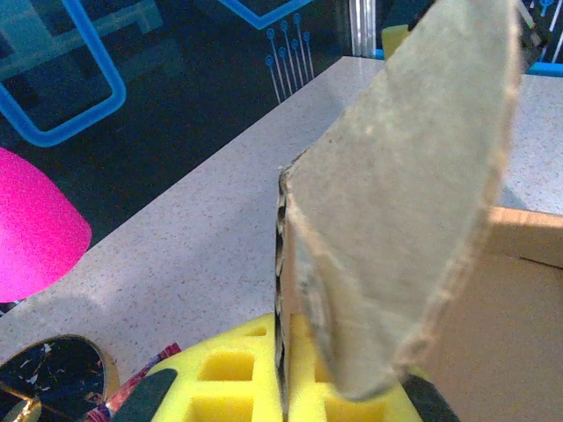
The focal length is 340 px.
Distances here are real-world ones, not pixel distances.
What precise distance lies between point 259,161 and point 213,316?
0.265 m

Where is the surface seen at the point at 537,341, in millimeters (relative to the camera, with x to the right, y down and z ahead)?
(204, 105, 271)

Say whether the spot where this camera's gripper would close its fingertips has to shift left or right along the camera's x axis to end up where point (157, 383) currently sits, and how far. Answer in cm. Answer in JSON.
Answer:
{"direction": "left", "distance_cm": 2.3}

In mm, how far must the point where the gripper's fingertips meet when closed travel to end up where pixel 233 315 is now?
273

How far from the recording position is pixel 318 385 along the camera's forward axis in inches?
2.31

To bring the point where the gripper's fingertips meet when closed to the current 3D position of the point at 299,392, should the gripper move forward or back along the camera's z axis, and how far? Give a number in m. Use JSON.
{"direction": "back", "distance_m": 0.036}

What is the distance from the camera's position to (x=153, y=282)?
404 mm

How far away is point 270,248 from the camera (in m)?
0.405

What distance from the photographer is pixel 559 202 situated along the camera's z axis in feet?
1.213

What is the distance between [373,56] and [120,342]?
751 millimetres

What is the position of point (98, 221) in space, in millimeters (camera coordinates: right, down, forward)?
(-252, 16, 468)

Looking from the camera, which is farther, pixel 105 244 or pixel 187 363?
pixel 105 244

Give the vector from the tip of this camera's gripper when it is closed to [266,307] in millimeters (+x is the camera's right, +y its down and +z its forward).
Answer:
(-17, 65, 258)

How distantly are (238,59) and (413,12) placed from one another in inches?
14.30

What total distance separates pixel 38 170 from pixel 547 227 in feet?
1.356

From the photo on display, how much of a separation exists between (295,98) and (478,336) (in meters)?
0.523

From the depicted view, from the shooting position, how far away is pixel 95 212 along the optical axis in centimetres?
46.1

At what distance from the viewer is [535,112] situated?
491mm

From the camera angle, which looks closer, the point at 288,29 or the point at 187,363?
the point at 187,363

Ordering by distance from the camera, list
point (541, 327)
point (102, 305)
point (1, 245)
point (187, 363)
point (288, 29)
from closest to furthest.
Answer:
1. point (187, 363)
2. point (1, 245)
3. point (541, 327)
4. point (102, 305)
5. point (288, 29)

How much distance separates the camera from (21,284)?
0.225m

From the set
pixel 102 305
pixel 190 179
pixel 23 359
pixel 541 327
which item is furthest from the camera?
pixel 190 179

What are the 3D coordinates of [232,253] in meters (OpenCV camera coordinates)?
(-0.059, 0.052, 0.412)

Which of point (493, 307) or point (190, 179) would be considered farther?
point (190, 179)

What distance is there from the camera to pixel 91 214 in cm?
45.8

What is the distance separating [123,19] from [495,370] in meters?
0.524

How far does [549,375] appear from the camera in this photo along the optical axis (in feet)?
0.825
